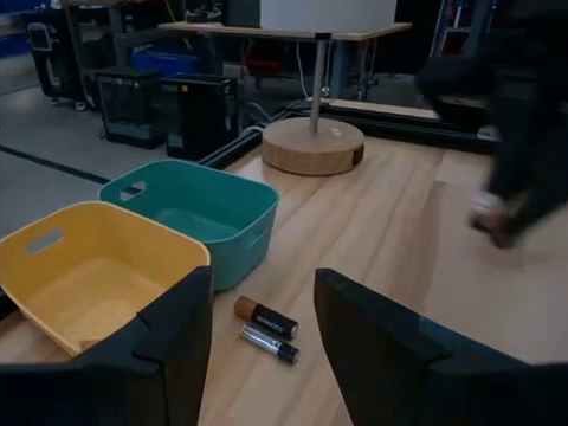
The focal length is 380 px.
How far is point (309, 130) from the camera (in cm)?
54.8
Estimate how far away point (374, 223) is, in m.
0.401
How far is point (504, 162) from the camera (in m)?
0.219
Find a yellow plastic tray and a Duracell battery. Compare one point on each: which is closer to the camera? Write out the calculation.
Yellow plastic tray: at (89, 264), depth ≈ 34.5 cm
Duracell battery: at (252, 311), depth ≈ 28.5 cm
Comparison: 28.5 < 34.5
Closer to the camera: Duracell battery
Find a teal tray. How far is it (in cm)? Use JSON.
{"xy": [213, 205], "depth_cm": 39.4}
